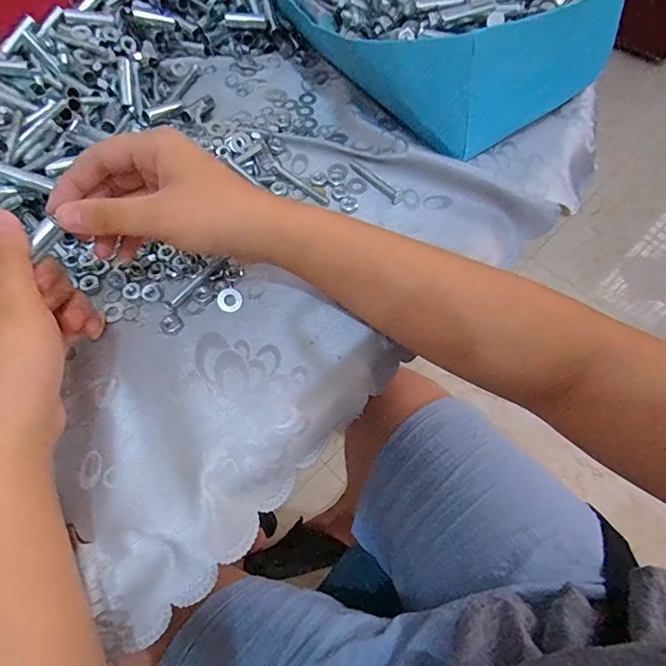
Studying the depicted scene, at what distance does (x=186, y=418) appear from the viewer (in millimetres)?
281

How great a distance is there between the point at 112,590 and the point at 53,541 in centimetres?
5.2

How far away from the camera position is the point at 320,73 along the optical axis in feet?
1.431

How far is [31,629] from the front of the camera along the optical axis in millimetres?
190

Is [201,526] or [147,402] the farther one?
[147,402]

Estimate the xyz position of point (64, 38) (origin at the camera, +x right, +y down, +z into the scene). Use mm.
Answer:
(-233, -256, 394)

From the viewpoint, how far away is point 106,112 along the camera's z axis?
15.40 inches

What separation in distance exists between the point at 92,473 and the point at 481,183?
338mm

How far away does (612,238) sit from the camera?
1.266 meters

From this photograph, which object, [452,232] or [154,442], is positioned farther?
[452,232]

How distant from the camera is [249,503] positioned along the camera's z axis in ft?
0.893

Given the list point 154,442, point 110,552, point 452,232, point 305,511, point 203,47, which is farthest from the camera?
point 305,511

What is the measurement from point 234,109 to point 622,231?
4.054ft

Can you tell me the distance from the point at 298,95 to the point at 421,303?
270 millimetres

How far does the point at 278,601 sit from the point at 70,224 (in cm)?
37.4

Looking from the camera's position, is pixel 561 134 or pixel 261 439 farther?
pixel 561 134

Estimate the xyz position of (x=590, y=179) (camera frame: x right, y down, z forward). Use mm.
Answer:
(232, -138, 409)

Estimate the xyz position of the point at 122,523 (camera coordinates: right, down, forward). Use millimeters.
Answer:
(-117, 106, 252)

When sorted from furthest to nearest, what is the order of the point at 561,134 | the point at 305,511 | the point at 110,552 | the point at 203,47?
the point at 305,511, the point at 203,47, the point at 561,134, the point at 110,552

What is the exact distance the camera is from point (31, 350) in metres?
0.222

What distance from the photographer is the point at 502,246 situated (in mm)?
352

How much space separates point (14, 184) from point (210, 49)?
22.9cm

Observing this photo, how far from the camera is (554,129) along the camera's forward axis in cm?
39.8
